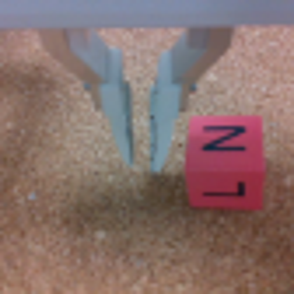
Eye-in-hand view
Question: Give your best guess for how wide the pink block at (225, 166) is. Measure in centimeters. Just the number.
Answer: 3.4

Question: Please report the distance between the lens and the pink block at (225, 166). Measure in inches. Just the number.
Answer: 6.5

